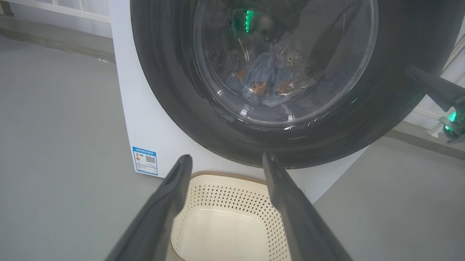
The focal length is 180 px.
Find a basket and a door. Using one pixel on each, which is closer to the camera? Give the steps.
Basket: pixel (225, 195), depth: about 48.8 cm
Door: pixel (164, 90), depth: about 31.1 cm
Compare the depths: 31.1 < 48.8
Closer to the camera: door
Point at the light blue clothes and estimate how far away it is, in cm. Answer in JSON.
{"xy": [267, 78], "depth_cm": 39.2}
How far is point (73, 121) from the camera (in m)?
0.62
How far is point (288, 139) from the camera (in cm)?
35.7
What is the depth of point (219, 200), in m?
0.50
